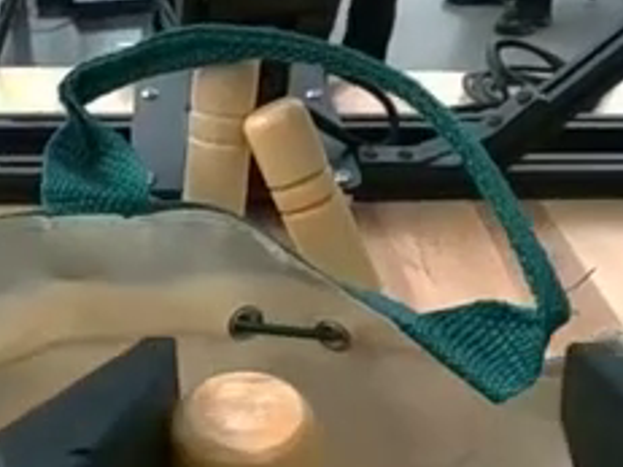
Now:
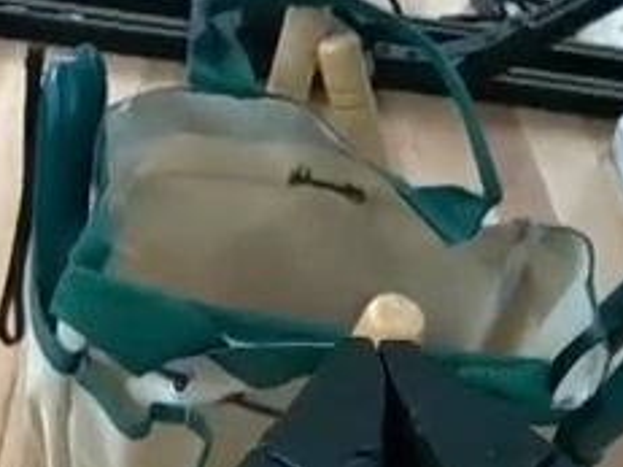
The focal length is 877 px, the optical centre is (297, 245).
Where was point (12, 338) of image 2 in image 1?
out of view
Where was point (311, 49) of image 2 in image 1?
[236, 131]
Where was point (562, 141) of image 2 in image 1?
[607, 232]
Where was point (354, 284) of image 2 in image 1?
out of view
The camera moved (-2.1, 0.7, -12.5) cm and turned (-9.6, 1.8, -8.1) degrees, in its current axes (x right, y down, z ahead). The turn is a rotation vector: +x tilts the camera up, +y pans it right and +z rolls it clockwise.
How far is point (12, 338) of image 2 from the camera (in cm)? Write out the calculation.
In image 1: out of view, so can't triangulate
Estimated depth ≈ 41.2 cm
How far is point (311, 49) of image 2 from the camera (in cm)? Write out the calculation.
In image 1: (236, 131)
Lens distortion: small
With the camera's turn undone = (236, 131) rotated by (9.6, -1.8, 8.1) degrees = (233, -33)
Shift in y = -33 - 49 = -82 px
Pixels from centre = -33 - 245 = -278 px
Depth = (focal length * move down - pixels from centre * move ahead) / shift = (877 * 0.7 - (-278) * (-12.5)) / (-82) = (613.9 - 3475) / (-82) = -2861.1 / (-82) = 34.9 cm
